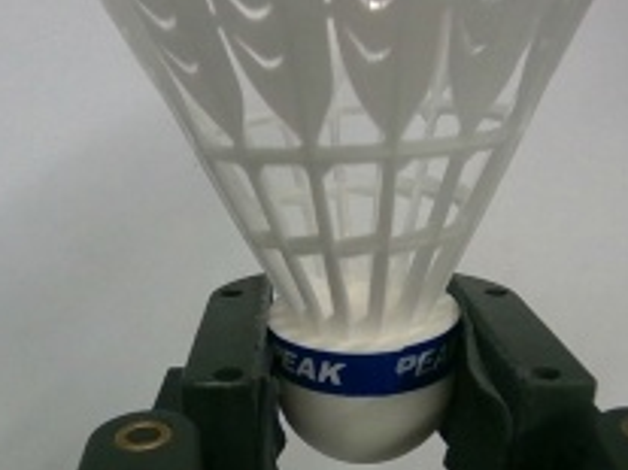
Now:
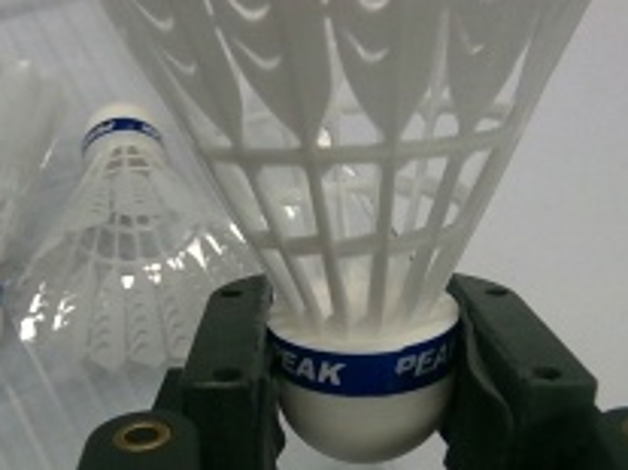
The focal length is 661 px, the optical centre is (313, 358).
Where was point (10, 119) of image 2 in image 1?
out of view
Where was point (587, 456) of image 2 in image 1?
on the gripper
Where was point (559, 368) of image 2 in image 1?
on the gripper
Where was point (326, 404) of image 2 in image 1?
on the gripper
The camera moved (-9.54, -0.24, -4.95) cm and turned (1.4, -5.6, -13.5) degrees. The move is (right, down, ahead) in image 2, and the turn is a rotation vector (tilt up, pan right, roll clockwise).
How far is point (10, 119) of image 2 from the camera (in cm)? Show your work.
Same point in image 1: out of view, so can't triangulate
Depth ≈ 17.2 cm
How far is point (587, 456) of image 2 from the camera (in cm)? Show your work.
Same point in image 1: it moves with the camera, so can't triangulate
Depth ≈ 7.8 cm
